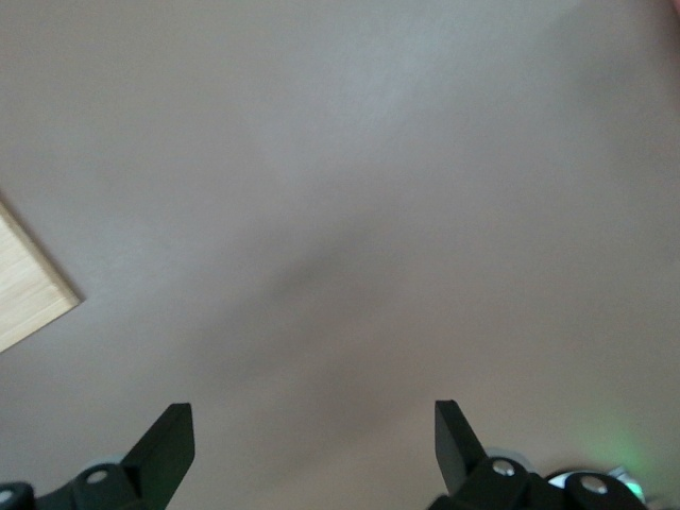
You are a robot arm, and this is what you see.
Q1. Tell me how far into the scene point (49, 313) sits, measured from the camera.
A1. 55.2cm.

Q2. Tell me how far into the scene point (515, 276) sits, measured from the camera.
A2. 53.4cm.

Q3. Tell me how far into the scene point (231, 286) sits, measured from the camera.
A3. 55.0cm.

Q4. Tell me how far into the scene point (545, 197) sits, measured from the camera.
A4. 50.5cm.

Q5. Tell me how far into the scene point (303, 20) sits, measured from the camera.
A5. 46.1cm.

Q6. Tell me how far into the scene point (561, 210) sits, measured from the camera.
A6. 50.9cm.

